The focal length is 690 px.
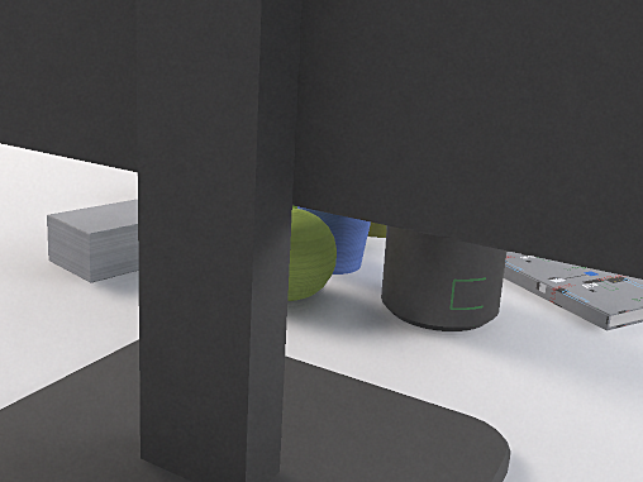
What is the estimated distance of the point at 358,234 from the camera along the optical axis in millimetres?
550

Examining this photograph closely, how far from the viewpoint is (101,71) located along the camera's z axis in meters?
0.30

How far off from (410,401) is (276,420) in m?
0.10

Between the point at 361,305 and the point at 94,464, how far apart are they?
0.24m

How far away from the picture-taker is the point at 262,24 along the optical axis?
0.745ft

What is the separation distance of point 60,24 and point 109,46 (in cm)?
3.1

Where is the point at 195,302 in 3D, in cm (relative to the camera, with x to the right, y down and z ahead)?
(-4.8, 2.4, 27.1)

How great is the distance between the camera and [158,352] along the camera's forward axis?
0.29 m

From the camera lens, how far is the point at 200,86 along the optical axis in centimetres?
24.5

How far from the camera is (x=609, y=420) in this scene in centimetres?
37.2

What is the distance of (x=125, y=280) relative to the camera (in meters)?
0.53

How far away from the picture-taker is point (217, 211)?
255 millimetres

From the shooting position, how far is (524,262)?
57.3cm

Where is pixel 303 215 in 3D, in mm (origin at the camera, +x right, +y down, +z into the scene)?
(-13, -18, 487)

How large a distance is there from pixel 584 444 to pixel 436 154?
19.9cm

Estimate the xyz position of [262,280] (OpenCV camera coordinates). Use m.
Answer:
(-0.022, 0.014, 0.261)
